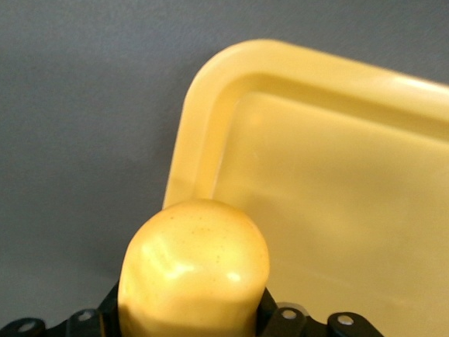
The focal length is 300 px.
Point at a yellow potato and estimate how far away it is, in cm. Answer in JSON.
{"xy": [195, 272], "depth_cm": 11.2}
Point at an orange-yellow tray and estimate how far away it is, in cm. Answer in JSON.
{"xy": [333, 148], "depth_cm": 17.3}
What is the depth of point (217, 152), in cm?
17.7
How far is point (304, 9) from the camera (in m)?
0.15
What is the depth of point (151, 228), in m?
0.12
